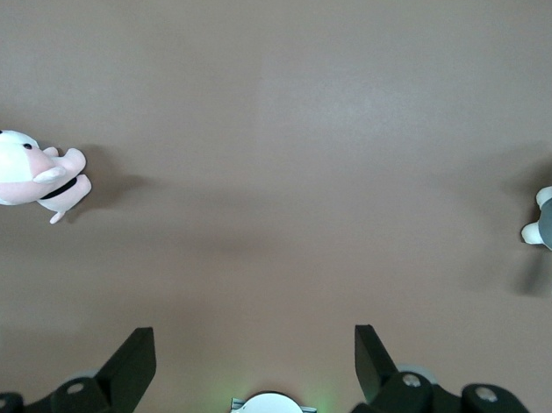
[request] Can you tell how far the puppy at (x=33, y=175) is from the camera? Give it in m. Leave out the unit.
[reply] 0.520
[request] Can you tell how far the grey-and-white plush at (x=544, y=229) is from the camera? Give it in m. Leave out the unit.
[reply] 0.589
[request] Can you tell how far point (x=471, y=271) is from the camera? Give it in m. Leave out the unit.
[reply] 0.659
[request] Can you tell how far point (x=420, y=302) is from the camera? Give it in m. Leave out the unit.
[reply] 0.677
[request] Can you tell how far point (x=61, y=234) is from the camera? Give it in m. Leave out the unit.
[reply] 0.694
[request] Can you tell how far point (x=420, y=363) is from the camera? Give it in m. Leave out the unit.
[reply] 0.702
